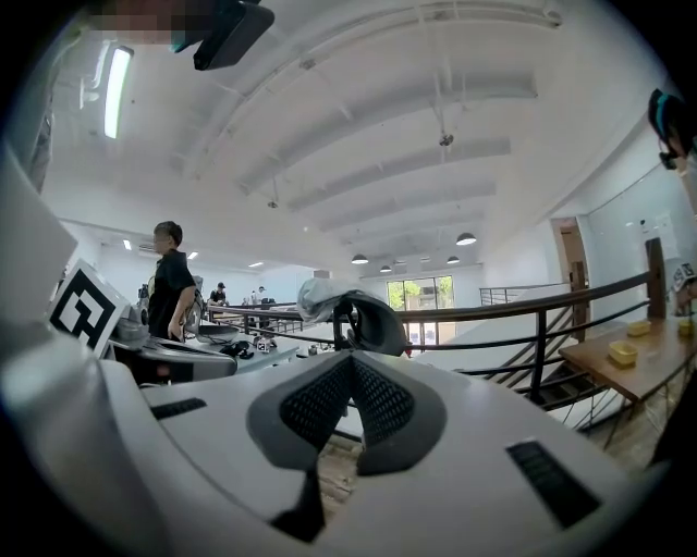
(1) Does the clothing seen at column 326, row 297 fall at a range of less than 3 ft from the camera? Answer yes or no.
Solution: yes
